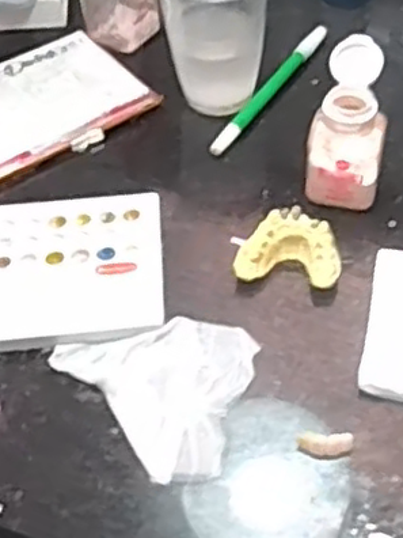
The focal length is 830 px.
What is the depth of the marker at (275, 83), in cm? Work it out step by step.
Edge pixels: (325, 26), (211, 154)
Actual size across the line of sight ≈ 11.7 cm
Apparent size = √((325 - 211)² + (154 - 26)²) = 171 px
Distance = focal length × actual size / apparent size = 830 × 11.7 / 171 = 56.8 cm
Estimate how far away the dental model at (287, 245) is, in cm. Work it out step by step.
Edge pixels: (232, 263), (341, 263)
Actual size across the line of sight ≈ 6.0 cm
Apparent size = 341 - 232 = 109 px
Distance = focal length × actual size / apparent size = 830 × 6.0 / 109 = 45.7 cm
